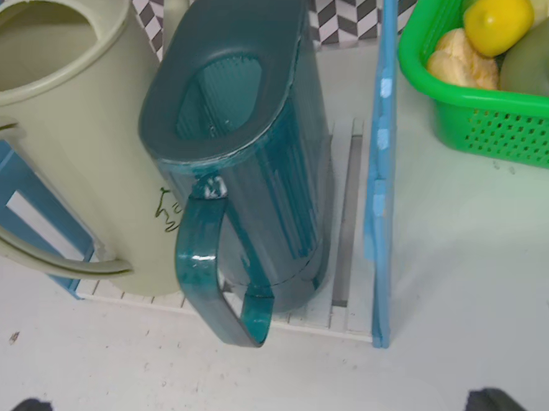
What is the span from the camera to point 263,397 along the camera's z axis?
1.060ft

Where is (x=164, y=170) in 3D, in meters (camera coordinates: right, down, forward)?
(-0.057, -0.017, 0.209)

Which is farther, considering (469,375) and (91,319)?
(91,319)

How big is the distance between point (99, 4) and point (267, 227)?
161 mm

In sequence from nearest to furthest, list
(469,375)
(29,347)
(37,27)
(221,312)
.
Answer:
(221,312)
(37,27)
(469,375)
(29,347)

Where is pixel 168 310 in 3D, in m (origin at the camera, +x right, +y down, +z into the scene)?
(-0.095, 0.087, 0.369)

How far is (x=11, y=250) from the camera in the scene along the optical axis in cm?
23.0

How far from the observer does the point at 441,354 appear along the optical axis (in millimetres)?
322

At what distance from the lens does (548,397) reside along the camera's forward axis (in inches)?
11.85

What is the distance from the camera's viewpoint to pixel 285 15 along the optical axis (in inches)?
9.62

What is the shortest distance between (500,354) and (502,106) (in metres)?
0.161

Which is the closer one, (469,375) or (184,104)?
(184,104)

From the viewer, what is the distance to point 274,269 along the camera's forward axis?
28.3 centimetres

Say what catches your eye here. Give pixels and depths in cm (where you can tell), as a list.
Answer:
- shelf rack (380, 72)
- dark teal can (285, 194): 24.5 cm

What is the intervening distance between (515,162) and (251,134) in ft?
0.951

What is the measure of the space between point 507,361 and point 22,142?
1.129ft

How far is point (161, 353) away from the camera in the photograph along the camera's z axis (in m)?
0.351

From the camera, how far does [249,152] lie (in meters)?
0.204
